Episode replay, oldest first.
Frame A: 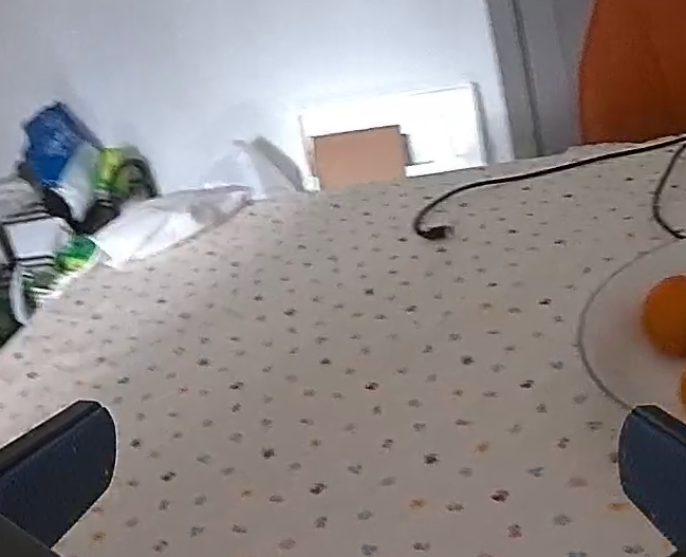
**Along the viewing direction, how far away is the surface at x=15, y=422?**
approximately 49.3 centimetres

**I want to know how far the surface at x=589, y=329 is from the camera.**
approximately 37.2 centimetres

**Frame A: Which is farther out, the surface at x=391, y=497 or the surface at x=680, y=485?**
the surface at x=391, y=497

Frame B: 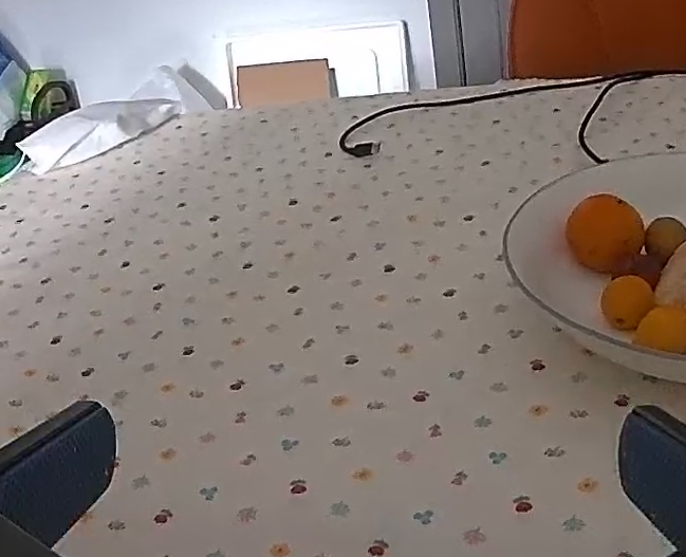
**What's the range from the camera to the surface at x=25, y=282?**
approximately 50.1 centimetres

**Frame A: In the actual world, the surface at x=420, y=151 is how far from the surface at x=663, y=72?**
approximately 116.6 centimetres

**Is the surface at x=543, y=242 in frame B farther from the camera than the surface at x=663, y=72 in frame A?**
nope

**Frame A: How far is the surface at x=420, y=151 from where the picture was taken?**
approximately 196.8 centimetres

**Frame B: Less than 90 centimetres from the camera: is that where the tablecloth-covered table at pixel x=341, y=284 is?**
yep

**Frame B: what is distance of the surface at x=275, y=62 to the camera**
approximately 192.3 centimetres

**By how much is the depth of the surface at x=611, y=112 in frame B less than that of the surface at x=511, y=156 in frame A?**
132.5 centimetres

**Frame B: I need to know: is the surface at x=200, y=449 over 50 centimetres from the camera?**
nope

